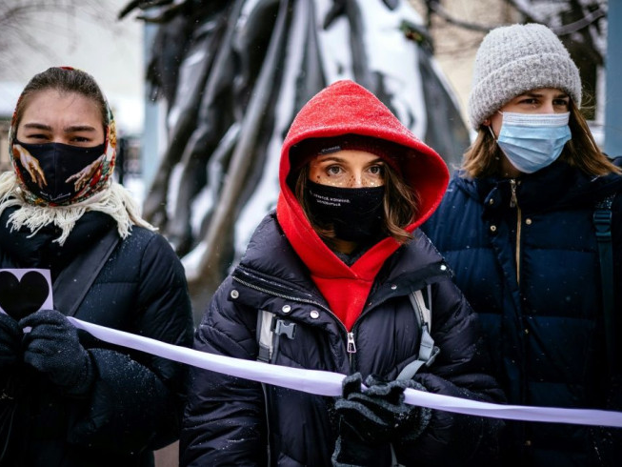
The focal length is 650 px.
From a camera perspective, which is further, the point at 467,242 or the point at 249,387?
the point at 467,242

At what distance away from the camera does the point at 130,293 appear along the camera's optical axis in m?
2.42

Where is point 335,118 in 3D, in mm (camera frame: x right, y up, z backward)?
(87, 401, -2273)

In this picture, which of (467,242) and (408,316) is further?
(467,242)

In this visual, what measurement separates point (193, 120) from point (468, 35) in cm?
213

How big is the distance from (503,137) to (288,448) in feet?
4.87

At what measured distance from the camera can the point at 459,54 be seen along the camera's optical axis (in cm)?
449

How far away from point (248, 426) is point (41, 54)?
156 inches

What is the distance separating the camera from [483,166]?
275 cm

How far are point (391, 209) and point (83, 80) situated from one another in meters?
1.31

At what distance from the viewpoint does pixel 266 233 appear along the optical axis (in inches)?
89.7

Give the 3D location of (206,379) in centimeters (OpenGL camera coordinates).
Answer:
(-35, -48, -214)

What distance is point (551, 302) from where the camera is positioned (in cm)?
247

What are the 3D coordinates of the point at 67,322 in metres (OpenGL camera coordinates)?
(-0.82, -0.30, -2.18)

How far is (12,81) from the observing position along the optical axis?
4898 millimetres

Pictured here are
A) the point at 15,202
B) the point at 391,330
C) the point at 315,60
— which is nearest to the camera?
the point at 391,330

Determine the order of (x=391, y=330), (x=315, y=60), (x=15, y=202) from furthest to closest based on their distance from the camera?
(x=315, y=60)
(x=15, y=202)
(x=391, y=330)

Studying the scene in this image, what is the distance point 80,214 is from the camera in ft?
8.20

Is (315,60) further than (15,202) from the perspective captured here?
Yes

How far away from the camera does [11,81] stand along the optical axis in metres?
4.89

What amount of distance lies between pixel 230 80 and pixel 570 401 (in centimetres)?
351

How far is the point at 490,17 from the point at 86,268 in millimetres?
3229

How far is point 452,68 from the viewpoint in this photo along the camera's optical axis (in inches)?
179
